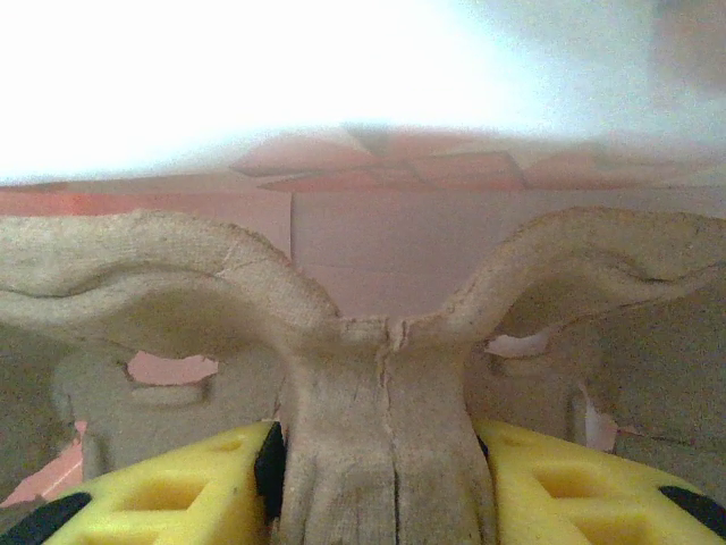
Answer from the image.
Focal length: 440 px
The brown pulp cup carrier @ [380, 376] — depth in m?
0.071
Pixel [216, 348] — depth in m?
0.101
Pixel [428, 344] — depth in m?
0.073
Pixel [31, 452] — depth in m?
0.100
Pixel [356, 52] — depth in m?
0.119
